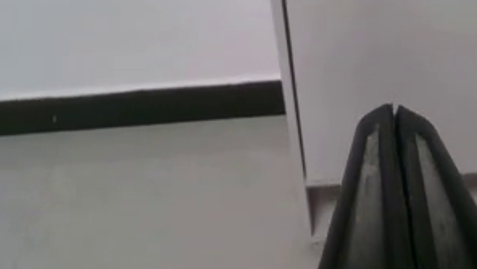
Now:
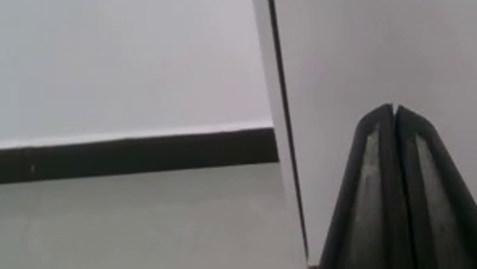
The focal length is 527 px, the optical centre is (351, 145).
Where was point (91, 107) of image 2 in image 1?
[109, 59]
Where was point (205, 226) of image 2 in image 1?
[213, 169]
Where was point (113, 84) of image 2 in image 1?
[131, 37]
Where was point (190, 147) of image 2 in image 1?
[199, 98]
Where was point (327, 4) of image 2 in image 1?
out of view
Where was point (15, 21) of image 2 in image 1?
out of view
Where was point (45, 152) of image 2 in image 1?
[67, 102]
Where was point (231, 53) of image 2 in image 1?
[238, 8]
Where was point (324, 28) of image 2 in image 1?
out of view
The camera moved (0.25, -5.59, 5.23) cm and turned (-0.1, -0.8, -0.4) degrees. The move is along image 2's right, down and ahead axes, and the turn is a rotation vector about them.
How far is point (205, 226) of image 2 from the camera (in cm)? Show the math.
Same point in image 1: (213, 169)
Lens distortion: small
Corrected for the turn = (213, 169) rotated by (0.1, 0.8, 0.4) degrees = (221, 167)
Parallax in y = 167 - 226 = -59 px
Pixels from centre = 167 - 145 = 22 px
Depth = (focal length * move down - pixels from centre * move ahead) / parallax = (527 * (-5.59) - 22 * 5.23) / (-59) = (-2945.93 - 115.06) / (-59) = -3060.99 / (-59) = 51.9 cm
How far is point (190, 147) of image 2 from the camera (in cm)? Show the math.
Same point in image 1: (199, 98)
Lens distortion: small
Corrected for the turn = (199, 98) rotated by (0.1, 0.8, 0.4) degrees = (207, 96)
Parallax in y = 96 - 147 = -51 px
Pixels from centre = 96 - 145 = -49 px
Depth = (focal length * move down - pixels from centre * move ahead) / parallax = (527 * (-5.59) - (-49) * 5.23) / (-51) = (-2945.93 - (-256.27)) / (-51) = -2689.66 / (-51) = 52.7 cm
